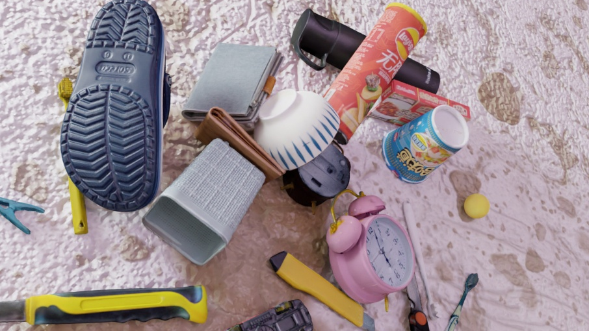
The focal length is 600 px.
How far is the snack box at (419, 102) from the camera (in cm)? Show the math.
Edge pixels: (384, 92), (470, 119)
Real size across the line of sight ≈ 14.4 cm
Apparent size = √((470 - 384)² + (119 - 92)²) = 90 px
Depth = focal length × real size / apparent size = 600 × 14.4 / 90 = 96.0 cm
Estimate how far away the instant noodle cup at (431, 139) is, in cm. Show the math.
Edge pixels: (385, 164), (466, 121)
Real size across the line of sight ≈ 13.9 cm
Apparent size = √((466 - 385)² + (164 - 121)²) = 92 px
Depth = focal length × real size / apparent size = 600 × 13.9 / 92 = 90.7 cm
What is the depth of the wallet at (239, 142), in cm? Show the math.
Edge pixels: (204, 119), (280, 177)
Real size across the line of sight ≈ 11.8 cm
Apparent size = √((280 - 204)² + (177 - 119)²) = 96 px
Depth = focal length × real size / apparent size = 600 × 11.8 / 96 = 73.8 cm
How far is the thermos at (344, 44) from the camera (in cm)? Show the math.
Edge pixels: (293, 30), (435, 93)
Real size across the line of sight ≈ 24.5 cm
Apparent size = √((435 - 293)² + (93 - 30)²) = 155 px
Depth = focal length × real size / apparent size = 600 × 24.5 / 155 = 94.8 cm
